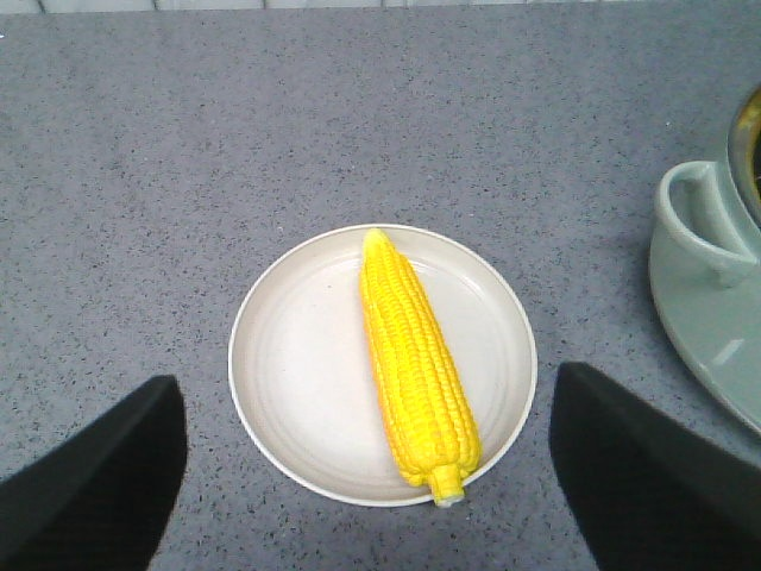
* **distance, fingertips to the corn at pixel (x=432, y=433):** 21 cm
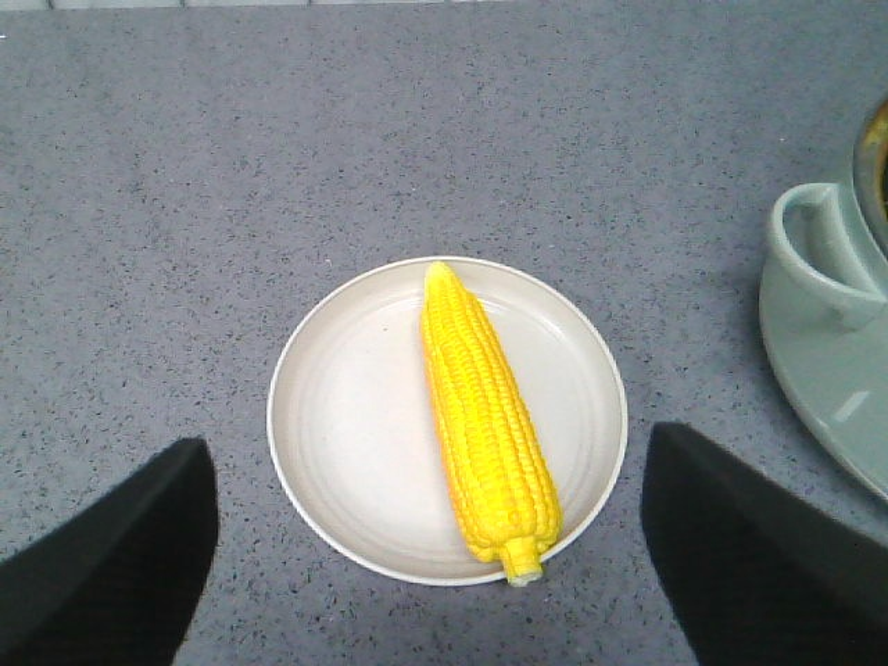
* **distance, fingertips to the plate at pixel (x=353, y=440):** 27 cm
